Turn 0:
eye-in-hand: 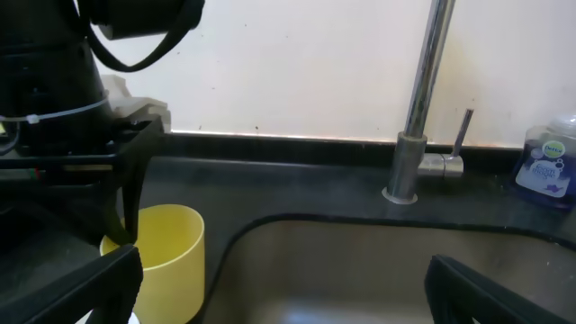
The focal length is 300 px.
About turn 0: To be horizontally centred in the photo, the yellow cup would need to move right.
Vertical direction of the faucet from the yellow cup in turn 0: up
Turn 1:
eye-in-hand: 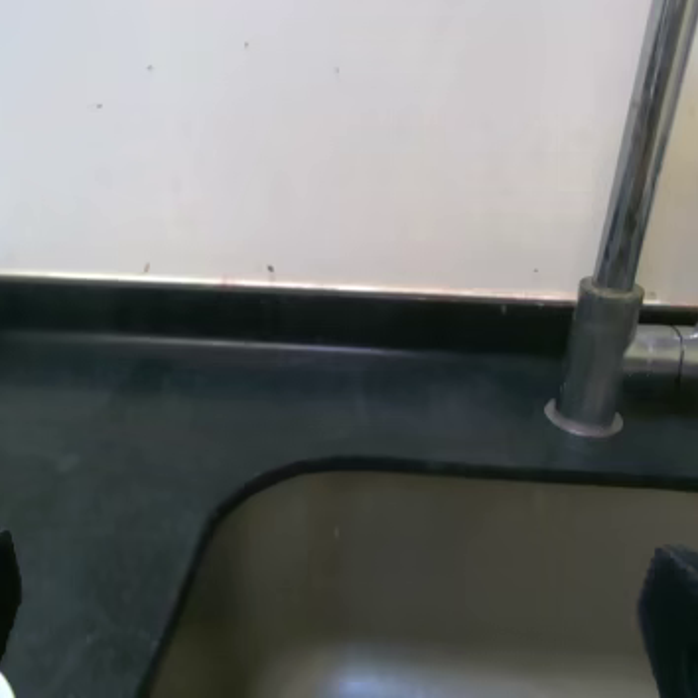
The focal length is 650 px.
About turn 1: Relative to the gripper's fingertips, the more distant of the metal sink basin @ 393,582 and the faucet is the faucet.
